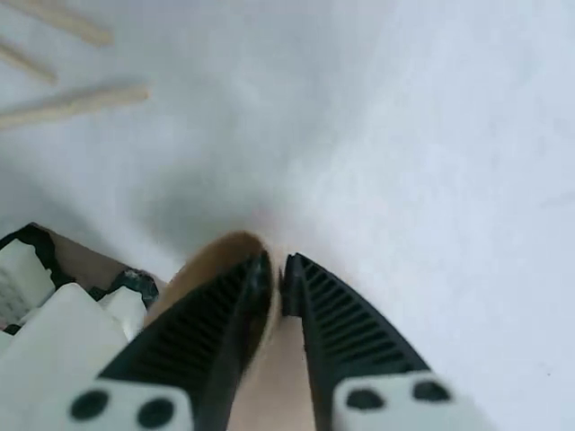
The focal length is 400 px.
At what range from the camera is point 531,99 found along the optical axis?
4.74 inches

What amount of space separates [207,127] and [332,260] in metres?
0.072

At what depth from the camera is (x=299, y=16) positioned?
122mm

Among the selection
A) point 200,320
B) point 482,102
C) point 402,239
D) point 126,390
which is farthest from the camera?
point 402,239

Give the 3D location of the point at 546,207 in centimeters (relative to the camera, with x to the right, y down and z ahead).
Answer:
(8.4, -0.3, 13.6)

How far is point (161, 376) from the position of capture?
3.29 inches

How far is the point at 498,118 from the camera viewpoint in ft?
0.410

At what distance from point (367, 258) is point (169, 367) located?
3.73 inches

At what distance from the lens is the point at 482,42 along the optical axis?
0.379ft

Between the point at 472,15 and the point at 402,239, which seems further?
the point at 402,239

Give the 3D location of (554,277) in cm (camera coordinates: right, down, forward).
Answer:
(9.5, 2.2, 14.8)

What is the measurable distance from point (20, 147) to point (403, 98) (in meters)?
0.154

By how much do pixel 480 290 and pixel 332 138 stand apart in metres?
0.083

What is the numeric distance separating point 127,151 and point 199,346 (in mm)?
96

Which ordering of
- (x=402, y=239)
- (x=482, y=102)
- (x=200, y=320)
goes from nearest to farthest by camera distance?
(x=200, y=320), (x=482, y=102), (x=402, y=239)

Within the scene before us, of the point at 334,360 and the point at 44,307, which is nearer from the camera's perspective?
the point at 334,360

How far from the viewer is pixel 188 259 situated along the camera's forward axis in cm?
17.9

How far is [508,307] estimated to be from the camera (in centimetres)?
15.9

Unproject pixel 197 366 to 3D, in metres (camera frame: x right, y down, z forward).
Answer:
(-0.021, 0.032, 0.087)

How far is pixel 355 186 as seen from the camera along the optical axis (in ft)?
0.481

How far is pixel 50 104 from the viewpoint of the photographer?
15.4 cm

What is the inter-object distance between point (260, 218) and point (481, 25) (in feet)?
0.322
